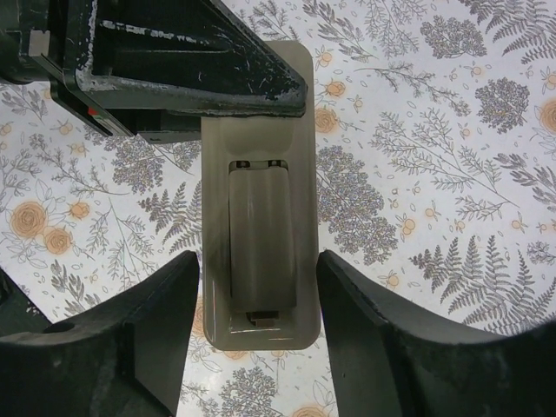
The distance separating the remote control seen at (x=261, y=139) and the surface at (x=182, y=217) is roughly 25.5 centimetres.
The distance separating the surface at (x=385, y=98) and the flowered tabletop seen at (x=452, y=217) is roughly 14.4 centimetres.
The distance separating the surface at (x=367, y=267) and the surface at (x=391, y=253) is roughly 2.9 centimetres.
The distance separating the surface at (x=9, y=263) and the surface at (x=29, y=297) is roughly 4.3 centimetres.
